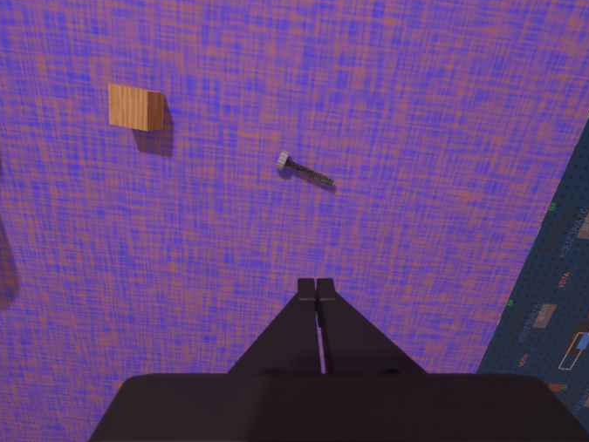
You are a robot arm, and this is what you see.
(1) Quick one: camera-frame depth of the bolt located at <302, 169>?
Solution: 214 mm
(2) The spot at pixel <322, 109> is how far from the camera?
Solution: 208 mm
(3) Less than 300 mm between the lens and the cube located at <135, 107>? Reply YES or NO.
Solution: YES
